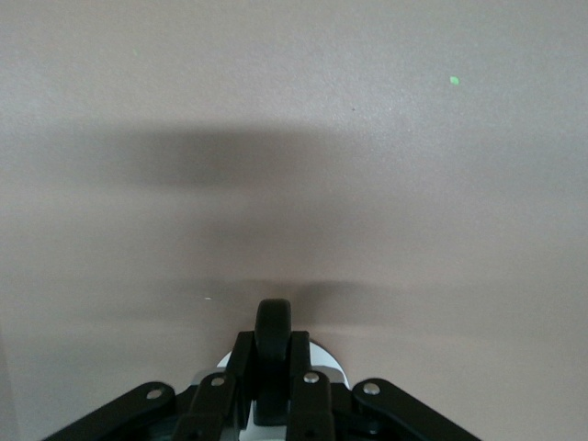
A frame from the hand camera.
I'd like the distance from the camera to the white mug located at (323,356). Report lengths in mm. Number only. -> 210
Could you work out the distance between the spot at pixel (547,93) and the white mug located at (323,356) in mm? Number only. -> 189
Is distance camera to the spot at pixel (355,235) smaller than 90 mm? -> no
